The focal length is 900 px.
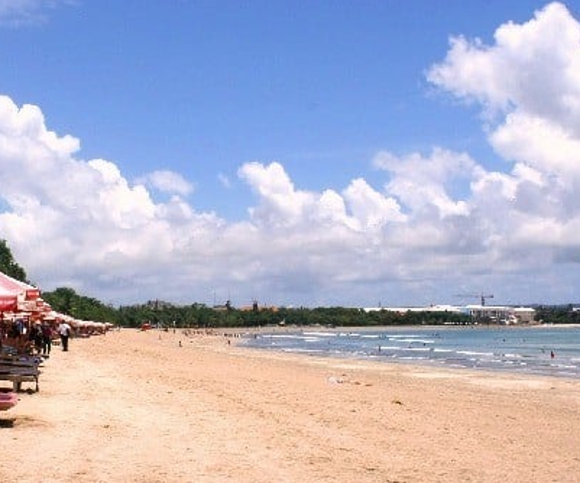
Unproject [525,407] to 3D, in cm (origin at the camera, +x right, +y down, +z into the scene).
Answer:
(582, 409, 2224)

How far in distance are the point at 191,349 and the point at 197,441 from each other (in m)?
59.7

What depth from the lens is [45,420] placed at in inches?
508

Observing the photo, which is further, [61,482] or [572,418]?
[572,418]

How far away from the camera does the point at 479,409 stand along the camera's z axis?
67.7 feet

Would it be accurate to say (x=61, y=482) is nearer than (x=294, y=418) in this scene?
Yes

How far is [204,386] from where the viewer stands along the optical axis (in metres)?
22.4

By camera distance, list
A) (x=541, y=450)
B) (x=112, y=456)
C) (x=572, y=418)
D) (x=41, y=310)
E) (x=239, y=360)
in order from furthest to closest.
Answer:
(x=239, y=360), (x=41, y=310), (x=572, y=418), (x=541, y=450), (x=112, y=456)

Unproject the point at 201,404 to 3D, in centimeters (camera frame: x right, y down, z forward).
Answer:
(-166, 307, 1701)

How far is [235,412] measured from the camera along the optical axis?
15566mm

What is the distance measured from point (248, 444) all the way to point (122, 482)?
3096 mm

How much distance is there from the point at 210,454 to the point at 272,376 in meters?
21.5

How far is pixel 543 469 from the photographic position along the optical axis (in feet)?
36.9

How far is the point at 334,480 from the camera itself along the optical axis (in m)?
9.45

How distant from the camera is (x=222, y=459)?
10301 mm

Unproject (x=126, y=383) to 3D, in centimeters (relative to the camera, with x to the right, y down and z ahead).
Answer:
(-393, 343, 2168)

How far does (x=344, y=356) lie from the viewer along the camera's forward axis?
6167cm

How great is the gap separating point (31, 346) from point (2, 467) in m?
22.4

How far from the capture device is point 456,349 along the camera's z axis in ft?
251

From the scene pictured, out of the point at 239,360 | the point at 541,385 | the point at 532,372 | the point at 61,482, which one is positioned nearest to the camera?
the point at 61,482

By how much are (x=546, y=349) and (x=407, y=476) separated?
70.2 m

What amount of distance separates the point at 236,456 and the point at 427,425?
5.90 meters

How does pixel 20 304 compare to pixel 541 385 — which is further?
pixel 541 385
